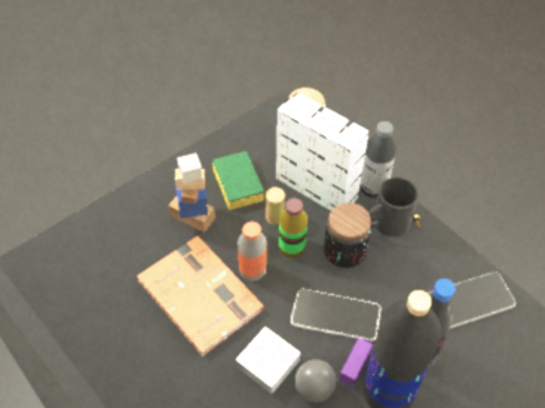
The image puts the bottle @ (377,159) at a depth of 1.35 m.
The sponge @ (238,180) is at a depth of 1.43 m.
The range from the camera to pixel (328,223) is 1.29 m.
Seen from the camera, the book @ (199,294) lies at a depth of 1.30 m.
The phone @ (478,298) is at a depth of 1.30 m.
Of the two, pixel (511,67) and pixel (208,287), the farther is pixel (511,67).
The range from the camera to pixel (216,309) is 1.28 m.
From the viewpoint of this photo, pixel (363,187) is 1.44 m away.
